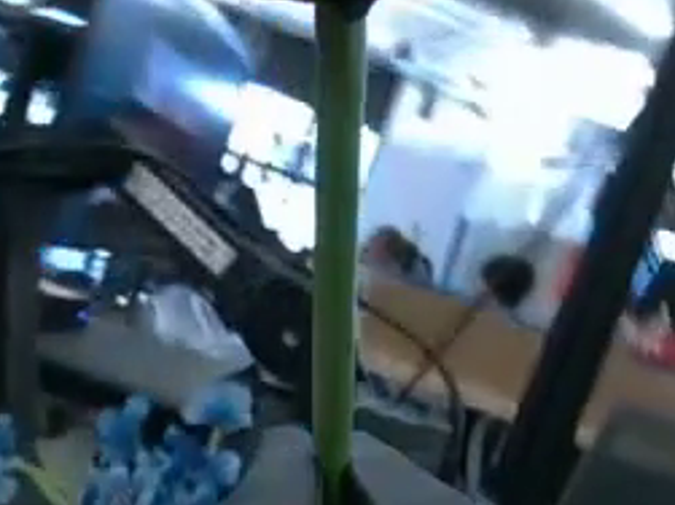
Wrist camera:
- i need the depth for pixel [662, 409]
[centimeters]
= 214.8
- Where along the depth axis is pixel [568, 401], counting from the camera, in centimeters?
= 63.1
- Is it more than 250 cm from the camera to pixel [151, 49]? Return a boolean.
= False
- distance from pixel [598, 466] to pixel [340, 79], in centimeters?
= 214.8
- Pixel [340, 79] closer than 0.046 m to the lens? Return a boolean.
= False
